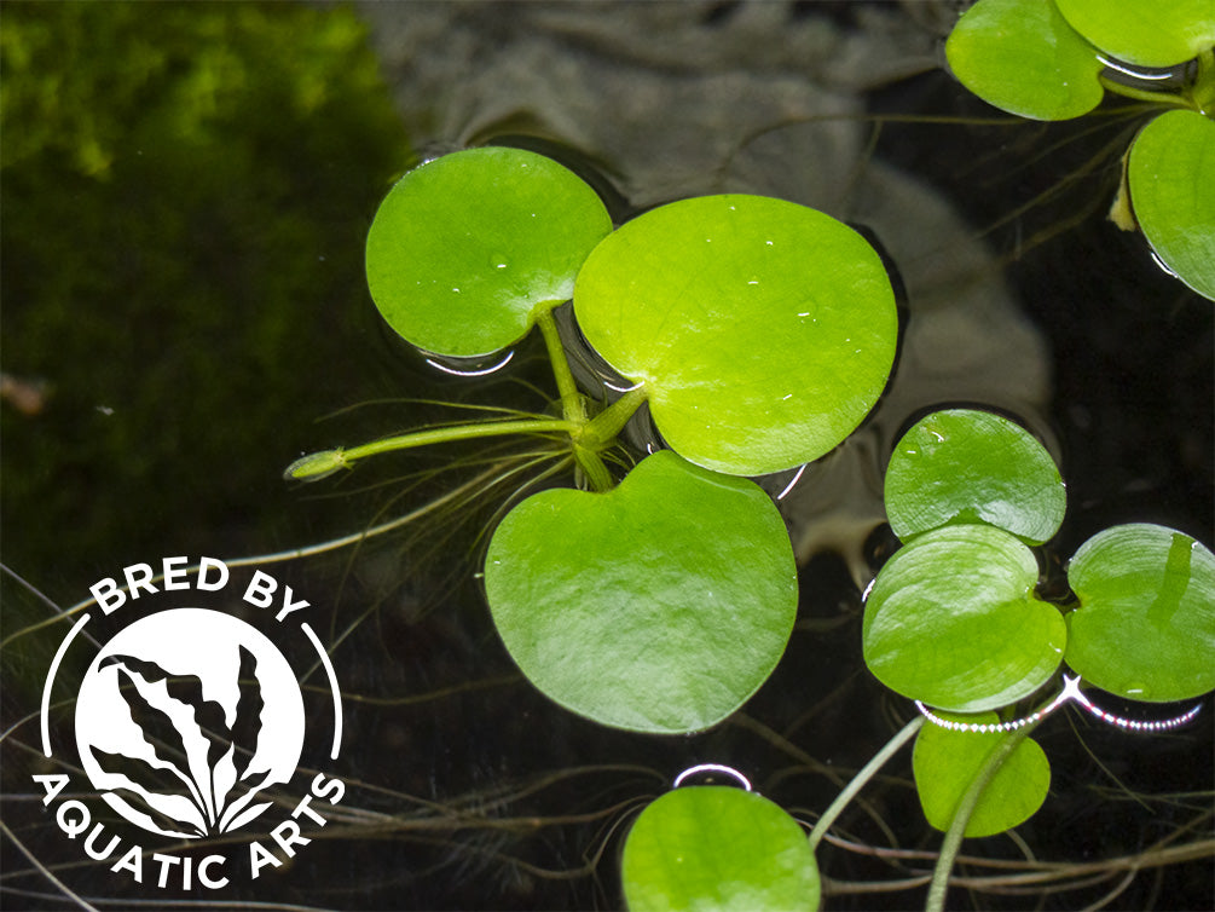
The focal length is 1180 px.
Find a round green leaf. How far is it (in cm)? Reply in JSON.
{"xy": [744, 325], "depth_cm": 9.9}
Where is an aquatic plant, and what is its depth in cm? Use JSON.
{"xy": [704, 376], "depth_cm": 9.9}
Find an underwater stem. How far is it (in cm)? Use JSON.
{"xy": [863, 779], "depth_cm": 10.5}
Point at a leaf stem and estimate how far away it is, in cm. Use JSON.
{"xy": [420, 438], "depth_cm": 10.4}
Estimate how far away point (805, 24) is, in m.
0.122
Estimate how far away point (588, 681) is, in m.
0.096
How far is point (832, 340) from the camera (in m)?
0.099
